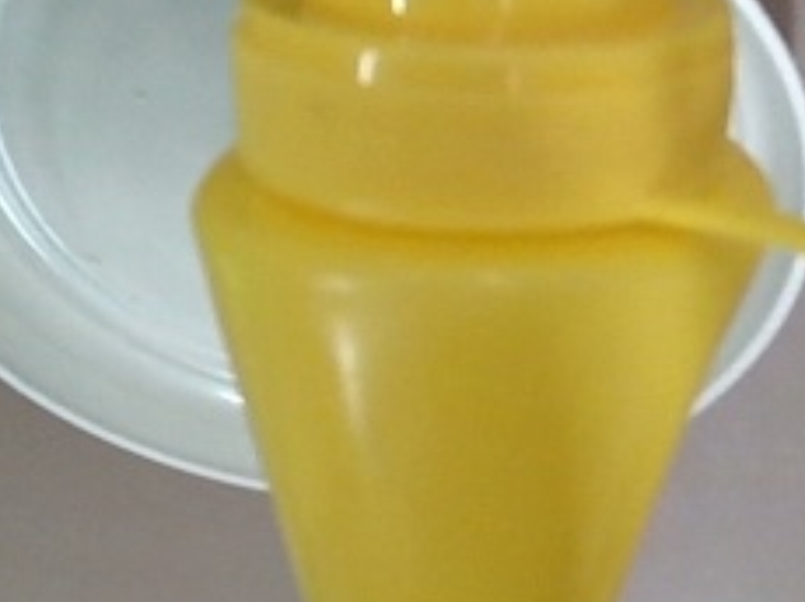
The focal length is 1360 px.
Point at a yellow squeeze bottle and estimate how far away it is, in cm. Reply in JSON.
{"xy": [474, 341], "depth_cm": 10.4}
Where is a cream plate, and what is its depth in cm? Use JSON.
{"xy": [36, 113], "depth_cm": 28.8}
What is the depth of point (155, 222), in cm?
31.6
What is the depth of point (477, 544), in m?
0.110
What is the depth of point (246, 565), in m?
0.446
